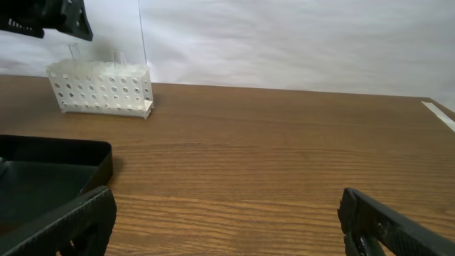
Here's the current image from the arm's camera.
Q: From end to end, how long is the white perforated rack? Round it.
A: 19cm
Q: How wide should I open the fingers to get around the white perforated rack? Round it.
A: 10cm
Q: Now determine: the black tray or the white perforated rack, which is farther from the camera?
A: the white perforated rack
